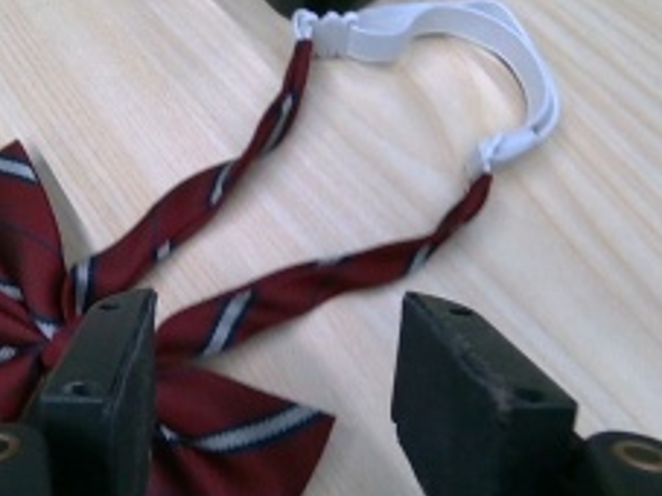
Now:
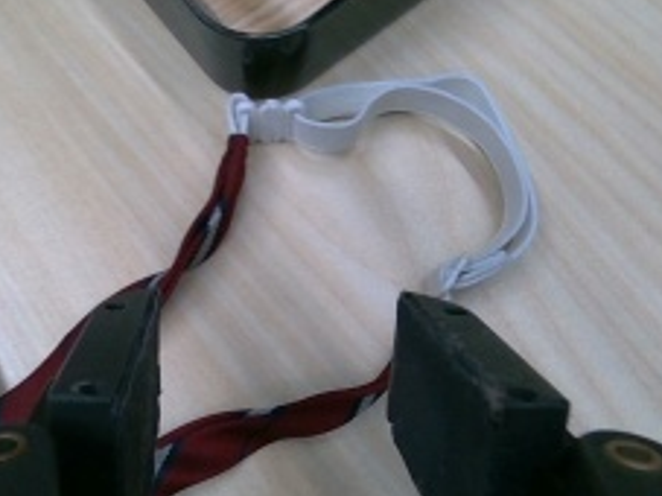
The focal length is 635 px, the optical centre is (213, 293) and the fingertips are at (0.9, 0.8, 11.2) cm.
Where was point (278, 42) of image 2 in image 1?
out of view
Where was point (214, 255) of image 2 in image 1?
[279, 146]
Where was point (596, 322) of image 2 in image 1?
[609, 198]
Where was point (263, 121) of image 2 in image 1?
[324, 31]
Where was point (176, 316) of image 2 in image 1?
[247, 194]
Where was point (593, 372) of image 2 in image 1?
[609, 237]
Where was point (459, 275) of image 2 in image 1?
[494, 149]
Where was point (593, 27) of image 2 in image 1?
out of view
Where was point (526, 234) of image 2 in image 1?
[549, 120]
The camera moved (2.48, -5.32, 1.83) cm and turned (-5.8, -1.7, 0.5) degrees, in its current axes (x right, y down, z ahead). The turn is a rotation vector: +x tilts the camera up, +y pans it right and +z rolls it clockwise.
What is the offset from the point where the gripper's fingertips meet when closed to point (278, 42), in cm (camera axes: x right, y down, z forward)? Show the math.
Same point in image 1: out of view, so can't triangulate
Estimated depth: about 14.2 cm
Right of the camera = (x - centre x) * depth / focal length = (278 - 213) * 14.2 / 635 = 1.5 cm
Down from the camera = (y - centre y) * depth / focal length = (42 - 293) * 14.2 / 635 = -5.6 cm
Offset = (right, down, depth) - fingertips = (1.5, -5.6, 14.2) - (0.9, 0.8, 11.2) = (0.6, -6.4, 3.0) cm
Is that point where the fingertips would close? no
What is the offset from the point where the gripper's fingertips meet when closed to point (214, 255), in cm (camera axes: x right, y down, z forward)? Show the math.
Same point in image 1: (279, 146)
Lens distortion: small
Corrected for the turn = (279, 146) rotated by (5.8, 1.7, -0.5) degrees = (299, 75)
Disparity in y = 75 - 255 = -180 px
Pixels from centre = 75 - 293 = -218 px
Depth = (focal length * move down - pixels from centre * move ahead) / disparity = (635 * (-5.32) - (-218) * 1.83) / (-180) = (-3378.2 - (-398.94)) / (-180) = -2979.26 / (-180) = 16.6 cm
Right of the camera = (x - centre x) * depth / focal length = (214 - 213) * 16.6 / 635 = 0.0 cm
Down from the camera = (y - centre y) * depth / focal length = (255 - 293) * 16.6 / 635 = -1.0 cm
Offset = (right, down, depth) - fingertips = (0.0, -1.0, 16.6) - (0.9, 0.8, 11.2) = (-0.9, -1.8, 5.4) cm
Is that point where the fingertips would close? no
